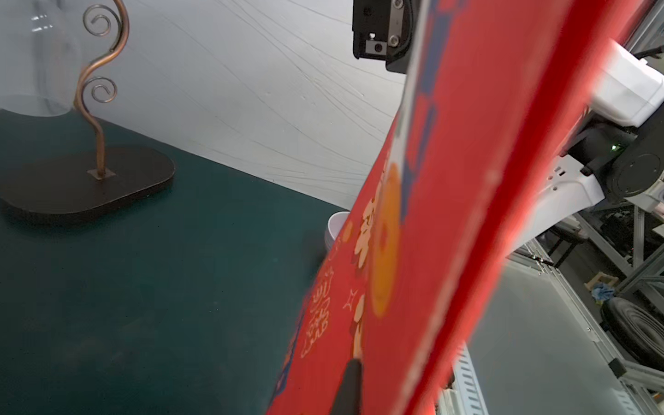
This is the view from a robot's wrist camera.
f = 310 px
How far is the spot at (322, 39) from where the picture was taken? 59 cm
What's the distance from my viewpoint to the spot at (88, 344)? 35 cm
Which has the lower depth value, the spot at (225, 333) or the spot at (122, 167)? The spot at (225, 333)
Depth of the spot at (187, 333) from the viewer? 39 cm
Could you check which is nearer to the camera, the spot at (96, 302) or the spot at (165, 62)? The spot at (96, 302)
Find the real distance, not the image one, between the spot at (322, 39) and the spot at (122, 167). 40 cm
